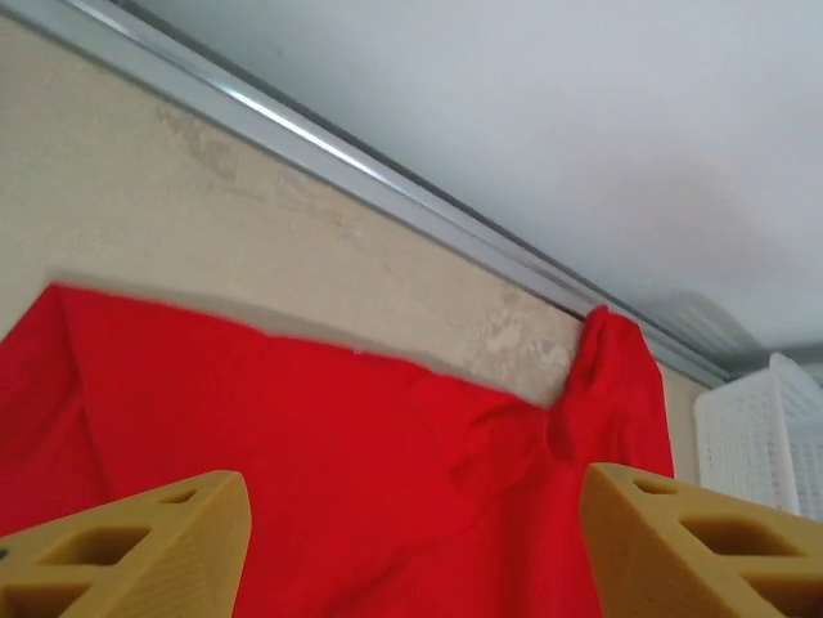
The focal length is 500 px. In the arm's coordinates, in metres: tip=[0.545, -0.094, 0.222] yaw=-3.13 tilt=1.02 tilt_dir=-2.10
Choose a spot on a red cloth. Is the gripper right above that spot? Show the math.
Red cloth: at (416, 492)
Going straight down, the gripper lands at: (148, 493)
Gap right in the picture: about 0.158 m
Gap up in the picture: about 0.003 m
Picture right, in the arm's axes = (cos(yaw), sin(yaw)) = (cos(-3.13), sin(-3.13)) = (-1.000, -0.012)
Picture up, in the arm's axes = (-sin(yaw), cos(yaw)) = (0.012, -1.000)
Move = gap right * picture right + gap up * picture up = 0.158 * (-1.000, -0.012) + 0.003 * (0.012, -1.000) = (-0.158, -0.005) m
Target = tip + move = (0.545, -0.094) + (-0.158, -0.005) = (0.387, -0.099) m
Distance to move = sqrt((-0.158)^2 + (-0.005)^2) = 0.158 m
Lined up (within 0.02 m)? 0.158 >= 0.02, so no
